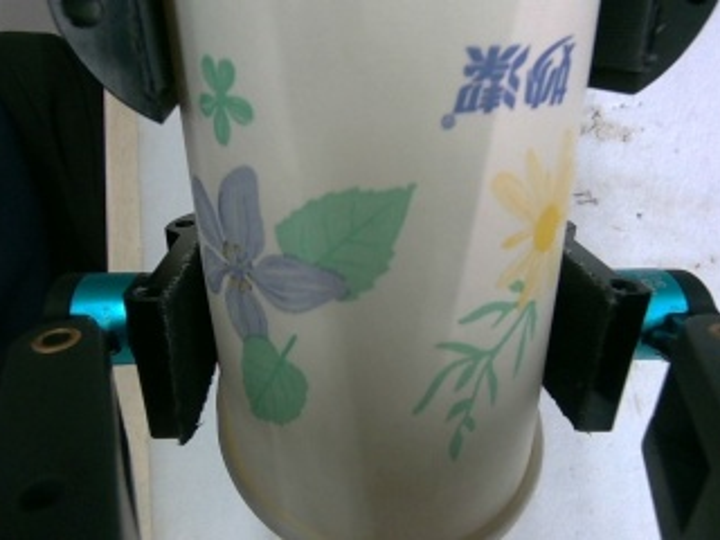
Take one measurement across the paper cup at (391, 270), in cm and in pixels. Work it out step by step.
True size ≈ 5.6 cm
Edge pixels: (205, 270), (556, 270)
Size in the image = 556 − 205 = 351 px
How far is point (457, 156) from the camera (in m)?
0.060
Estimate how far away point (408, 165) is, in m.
0.060
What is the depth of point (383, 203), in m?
0.062
